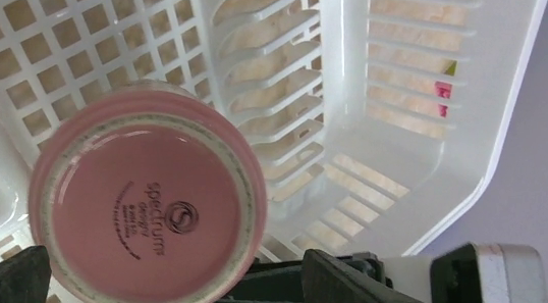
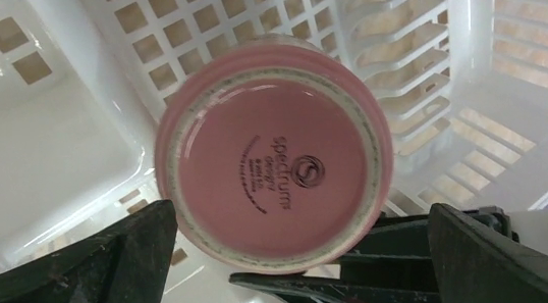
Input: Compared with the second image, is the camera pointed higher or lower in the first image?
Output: higher
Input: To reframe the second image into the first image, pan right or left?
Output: right
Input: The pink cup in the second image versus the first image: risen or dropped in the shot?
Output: risen
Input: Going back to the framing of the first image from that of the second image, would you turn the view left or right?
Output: right
